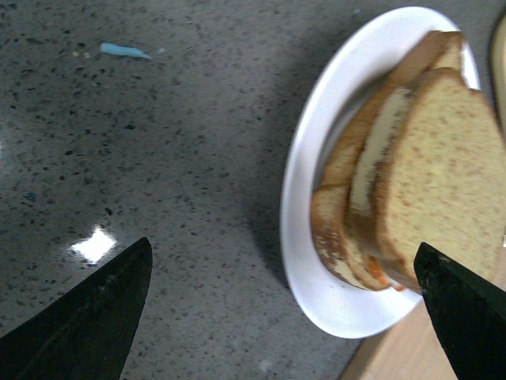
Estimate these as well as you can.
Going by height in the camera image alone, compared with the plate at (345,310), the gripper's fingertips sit higher.
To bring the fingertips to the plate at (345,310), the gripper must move 4.6 centimeters right, 8.3 centimeters down and 5.0 centimeters forward.
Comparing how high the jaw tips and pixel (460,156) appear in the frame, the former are lower.
